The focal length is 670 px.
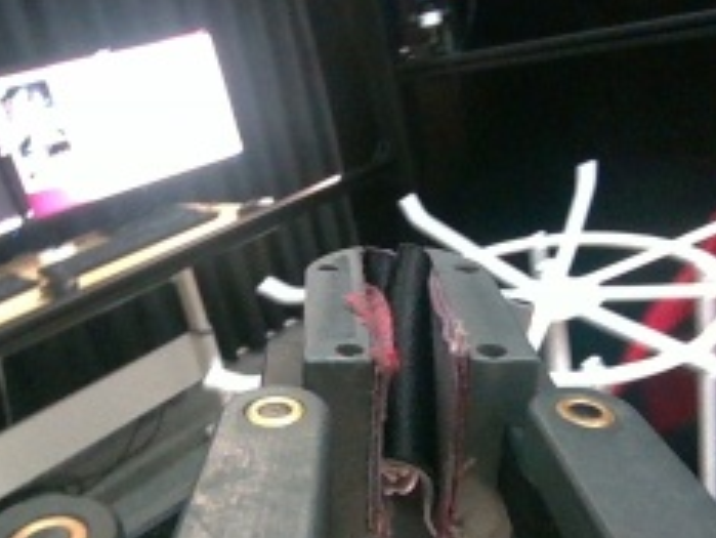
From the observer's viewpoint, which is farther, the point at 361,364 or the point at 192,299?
the point at 192,299

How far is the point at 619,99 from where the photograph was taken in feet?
4.48

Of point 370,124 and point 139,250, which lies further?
point 370,124

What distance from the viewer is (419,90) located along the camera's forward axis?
1.64 meters

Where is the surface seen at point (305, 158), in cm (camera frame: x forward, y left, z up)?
(266.3, 21.2, 43.8)

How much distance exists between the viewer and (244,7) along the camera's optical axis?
241.6cm

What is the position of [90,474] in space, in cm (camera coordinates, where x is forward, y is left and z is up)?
(202.6, 83.6, -64.3)

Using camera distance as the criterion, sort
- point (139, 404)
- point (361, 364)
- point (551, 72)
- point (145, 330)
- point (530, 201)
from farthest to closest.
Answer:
point (145, 330) → point (139, 404) → point (530, 201) → point (551, 72) → point (361, 364)

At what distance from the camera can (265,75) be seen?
2502 millimetres

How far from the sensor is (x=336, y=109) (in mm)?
1691

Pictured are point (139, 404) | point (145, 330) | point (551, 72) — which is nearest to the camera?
point (551, 72)

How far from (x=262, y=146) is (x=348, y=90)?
36.34 inches

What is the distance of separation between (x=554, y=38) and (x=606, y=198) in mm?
365

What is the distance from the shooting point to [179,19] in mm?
2239

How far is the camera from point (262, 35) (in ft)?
8.14

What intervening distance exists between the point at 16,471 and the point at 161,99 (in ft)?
3.33

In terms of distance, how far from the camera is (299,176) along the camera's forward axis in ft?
8.71

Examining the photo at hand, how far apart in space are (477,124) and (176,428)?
138.1 cm

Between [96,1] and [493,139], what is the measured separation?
1319mm

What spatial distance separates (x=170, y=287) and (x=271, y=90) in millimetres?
838

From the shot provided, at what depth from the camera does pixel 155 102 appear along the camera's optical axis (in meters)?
1.75

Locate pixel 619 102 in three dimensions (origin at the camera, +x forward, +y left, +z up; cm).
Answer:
(136.8, -52.2, 33.2)

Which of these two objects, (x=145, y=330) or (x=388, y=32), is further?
(x=145, y=330)
